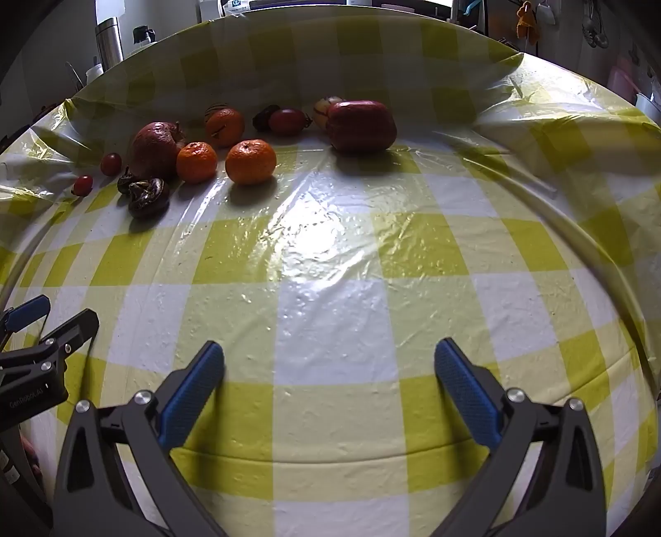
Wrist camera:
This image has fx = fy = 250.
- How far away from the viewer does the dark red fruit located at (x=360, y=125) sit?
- 19.1 centimeters
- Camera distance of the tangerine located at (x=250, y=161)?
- 17.5 centimeters
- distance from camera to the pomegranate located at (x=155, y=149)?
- 17.3 centimeters
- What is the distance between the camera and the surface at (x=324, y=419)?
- 9.6 centimeters
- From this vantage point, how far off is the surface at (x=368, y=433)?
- 9.1 centimeters
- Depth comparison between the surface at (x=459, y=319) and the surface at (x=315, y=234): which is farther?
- the surface at (x=315, y=234)
